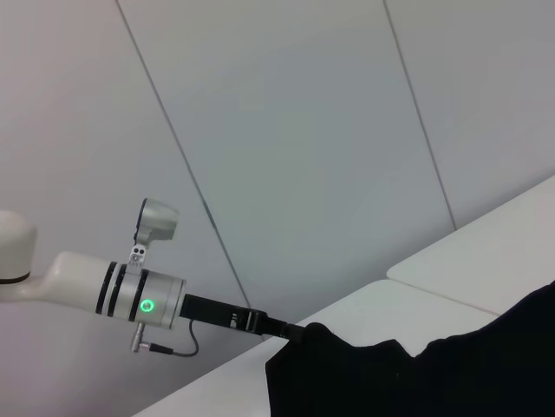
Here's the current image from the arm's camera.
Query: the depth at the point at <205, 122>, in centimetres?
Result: About 81.3 centimetres.
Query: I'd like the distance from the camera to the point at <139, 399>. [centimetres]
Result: About 83.7 centimetres.
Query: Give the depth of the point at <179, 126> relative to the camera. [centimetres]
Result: About 80.2 centimetres.
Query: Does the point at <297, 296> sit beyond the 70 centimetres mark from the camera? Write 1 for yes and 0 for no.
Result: 1
